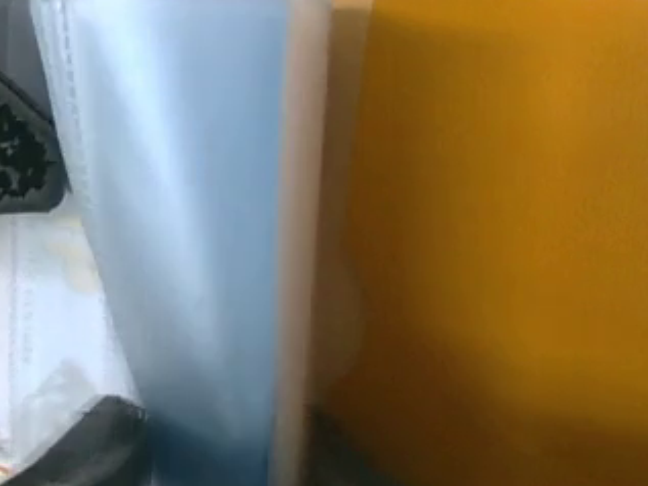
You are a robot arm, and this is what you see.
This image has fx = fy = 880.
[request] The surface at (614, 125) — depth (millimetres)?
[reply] Approximately 119 mm
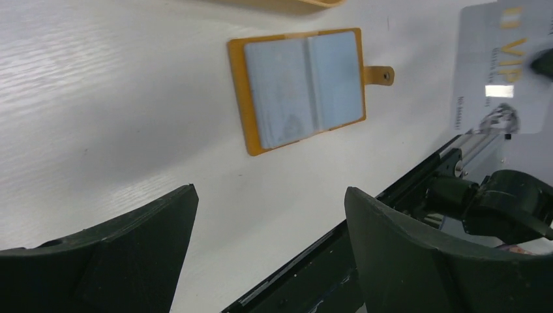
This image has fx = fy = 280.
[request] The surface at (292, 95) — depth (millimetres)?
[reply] Approximately 270 mm
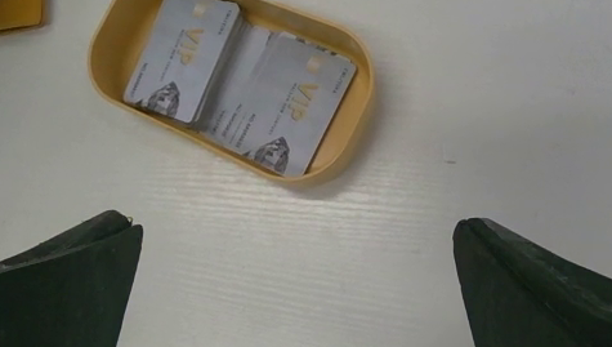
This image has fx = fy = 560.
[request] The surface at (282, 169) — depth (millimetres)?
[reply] Approximately 358 mm
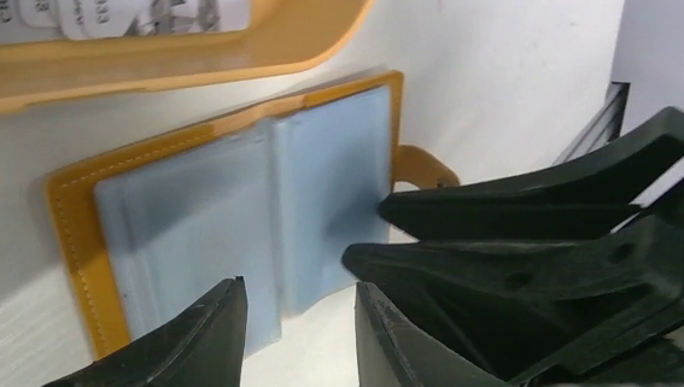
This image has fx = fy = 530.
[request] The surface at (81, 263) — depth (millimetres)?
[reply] Approximately 156 mm
